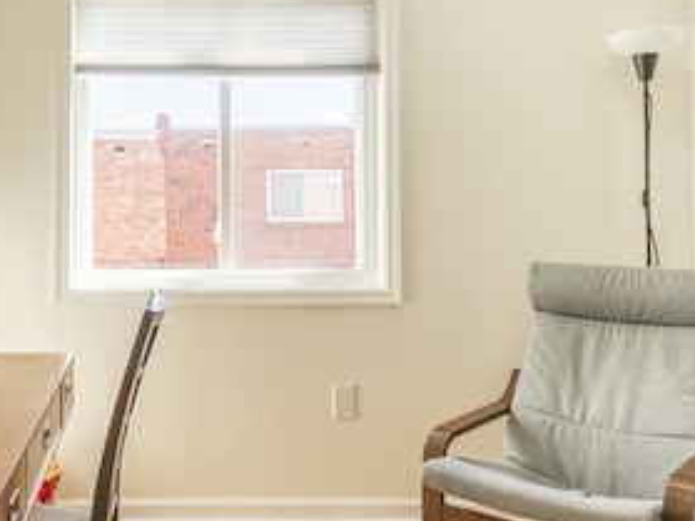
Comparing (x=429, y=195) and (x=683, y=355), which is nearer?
(x=683, y=355)

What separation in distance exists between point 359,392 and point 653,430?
0.98m

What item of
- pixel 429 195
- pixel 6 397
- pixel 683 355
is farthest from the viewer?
pixel 429 195

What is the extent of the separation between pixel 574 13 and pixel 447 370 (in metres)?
1.50

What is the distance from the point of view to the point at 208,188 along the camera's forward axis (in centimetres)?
294

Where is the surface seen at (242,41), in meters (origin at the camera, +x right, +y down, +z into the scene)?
(-0.43, -0.88, 2.92)

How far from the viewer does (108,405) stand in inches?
109

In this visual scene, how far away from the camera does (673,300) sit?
2.64m

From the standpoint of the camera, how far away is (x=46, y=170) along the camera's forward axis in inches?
107

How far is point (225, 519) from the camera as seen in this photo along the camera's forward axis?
9.32 feet

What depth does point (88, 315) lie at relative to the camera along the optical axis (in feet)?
8.99

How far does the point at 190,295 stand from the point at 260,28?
3.62ft

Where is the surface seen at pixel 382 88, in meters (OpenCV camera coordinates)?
(0.12, -0.69, 3.04)

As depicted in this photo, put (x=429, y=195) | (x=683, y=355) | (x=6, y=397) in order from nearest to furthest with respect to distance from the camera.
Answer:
(x=6, y=397), (x=683, y=355), (x=429, y=195)

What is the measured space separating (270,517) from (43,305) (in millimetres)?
1219

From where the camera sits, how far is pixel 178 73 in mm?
2868

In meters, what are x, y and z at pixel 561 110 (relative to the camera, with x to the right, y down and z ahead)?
(0.80, -0.59, 3.16)

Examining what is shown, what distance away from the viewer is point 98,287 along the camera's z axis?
2.79 m

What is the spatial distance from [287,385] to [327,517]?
0.54m

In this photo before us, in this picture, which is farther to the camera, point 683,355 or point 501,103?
point 501,103

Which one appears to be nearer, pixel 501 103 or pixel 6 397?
pixel 6 397

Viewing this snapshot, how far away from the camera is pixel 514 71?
10.3 feet

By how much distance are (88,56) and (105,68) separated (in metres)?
0.09
